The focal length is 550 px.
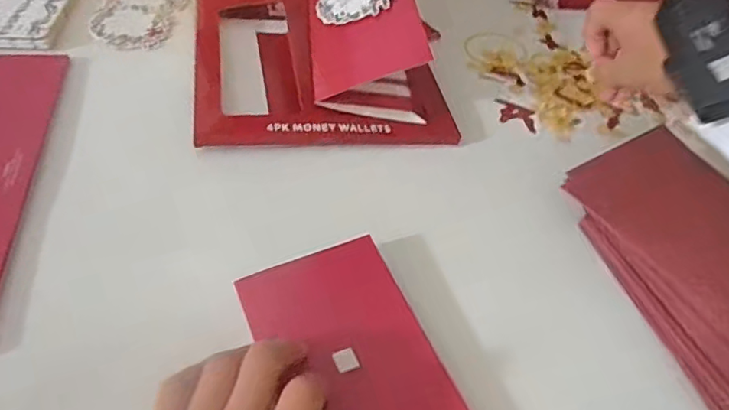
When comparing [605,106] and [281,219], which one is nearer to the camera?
[281,219]

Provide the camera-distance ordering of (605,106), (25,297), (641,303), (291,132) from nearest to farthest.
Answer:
(25,297) → (641,303) → (291,132) → (605,106)

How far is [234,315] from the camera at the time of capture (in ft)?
0.992

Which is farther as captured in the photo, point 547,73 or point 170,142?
point 547,73

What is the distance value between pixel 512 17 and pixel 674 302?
0.345 m

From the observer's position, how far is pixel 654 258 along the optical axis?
353 mm

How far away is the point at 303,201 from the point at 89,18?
277 millimetres

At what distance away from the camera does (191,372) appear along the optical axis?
0.808 feet

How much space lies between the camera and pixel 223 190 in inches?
13.80

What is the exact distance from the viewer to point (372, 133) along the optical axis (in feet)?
1.333

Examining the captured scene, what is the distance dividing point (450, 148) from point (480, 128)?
4.1cm

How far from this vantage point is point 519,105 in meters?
0.477

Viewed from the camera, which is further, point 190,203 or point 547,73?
point 547,73

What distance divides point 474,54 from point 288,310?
0.322 m

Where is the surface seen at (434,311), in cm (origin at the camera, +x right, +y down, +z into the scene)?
(3.6, 5.9, 32.4)

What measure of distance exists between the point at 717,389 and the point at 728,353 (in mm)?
19

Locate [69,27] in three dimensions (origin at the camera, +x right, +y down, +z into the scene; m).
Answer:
(-0.256, -0.155, 0.438)

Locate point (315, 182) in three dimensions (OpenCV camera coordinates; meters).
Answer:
(-0.035, -0.015, 0.377)

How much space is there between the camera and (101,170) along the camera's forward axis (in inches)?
13.15

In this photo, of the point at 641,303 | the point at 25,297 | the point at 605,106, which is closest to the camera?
the point at 25,297

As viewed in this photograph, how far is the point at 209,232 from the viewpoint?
328 mm

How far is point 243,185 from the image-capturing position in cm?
35.8

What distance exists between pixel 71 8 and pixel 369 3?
0.882 ft
